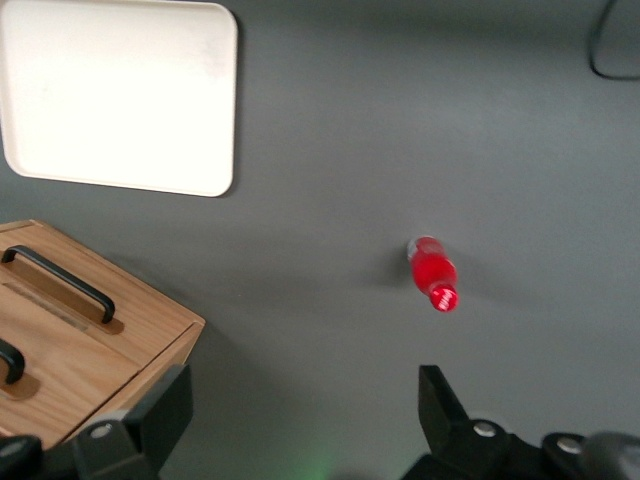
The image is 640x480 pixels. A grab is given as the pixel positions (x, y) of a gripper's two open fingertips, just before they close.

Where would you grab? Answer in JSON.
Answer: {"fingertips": [[417, 294], [461, 275]]}

